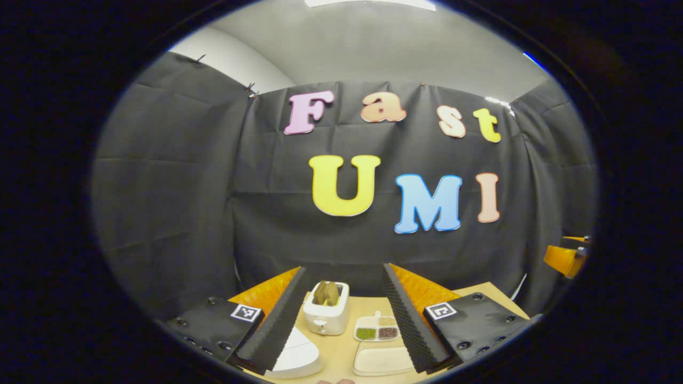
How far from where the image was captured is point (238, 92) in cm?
68.4

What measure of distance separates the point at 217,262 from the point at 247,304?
2.698 ft

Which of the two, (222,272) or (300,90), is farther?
(300,90)

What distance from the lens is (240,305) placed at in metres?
0.065

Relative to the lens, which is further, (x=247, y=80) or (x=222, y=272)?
(x=247, y=80)

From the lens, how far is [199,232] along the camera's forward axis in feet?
1.765

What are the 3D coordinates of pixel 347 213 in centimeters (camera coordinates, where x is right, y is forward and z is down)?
(2.2, 68.8, 8.5)

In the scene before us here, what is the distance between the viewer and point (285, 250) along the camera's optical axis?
2.382 feet

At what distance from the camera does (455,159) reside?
62.1cm

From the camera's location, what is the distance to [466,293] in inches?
21.02

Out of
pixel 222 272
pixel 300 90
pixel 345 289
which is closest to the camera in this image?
pixel 345 289

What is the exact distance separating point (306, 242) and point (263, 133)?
64.5 centimetres

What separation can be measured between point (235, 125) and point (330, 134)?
0.546 metres

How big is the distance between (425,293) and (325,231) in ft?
2.083

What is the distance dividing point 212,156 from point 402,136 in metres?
0.876

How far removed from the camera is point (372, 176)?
67.4 centimetres

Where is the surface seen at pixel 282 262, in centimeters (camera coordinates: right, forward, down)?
(-29.2, 73.1, 37.5)

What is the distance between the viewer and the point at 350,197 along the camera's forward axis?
2.325 ft

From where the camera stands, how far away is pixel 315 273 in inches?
27.90

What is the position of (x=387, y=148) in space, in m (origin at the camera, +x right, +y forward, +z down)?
(0.191, 0.674, -0.224)

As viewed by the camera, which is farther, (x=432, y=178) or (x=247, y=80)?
(x=247, y=80)

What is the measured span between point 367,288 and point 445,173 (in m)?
0.689

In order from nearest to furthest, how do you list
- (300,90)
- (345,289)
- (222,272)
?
1. (345,289)
2. (222,272)
3. (300,90)
